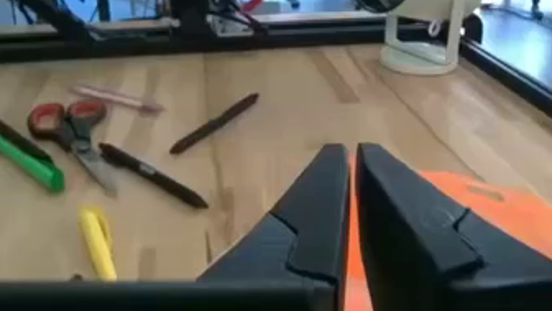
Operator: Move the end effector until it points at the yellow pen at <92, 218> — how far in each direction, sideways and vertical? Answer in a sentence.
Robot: It needs 16.1 centimetres to the left and 15.9 centimetres down.
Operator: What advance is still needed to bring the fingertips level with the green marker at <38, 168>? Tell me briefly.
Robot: 27.5 centimetres ahead.
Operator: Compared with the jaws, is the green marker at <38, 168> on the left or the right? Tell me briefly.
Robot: Left, judging by the image.
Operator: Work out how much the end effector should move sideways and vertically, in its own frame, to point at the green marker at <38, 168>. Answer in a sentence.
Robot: The in-plane displacement from the gripper axis to the green marker at <38, 168> amounts to 22.8 centimetres to the left and 15.5 centimetres down.
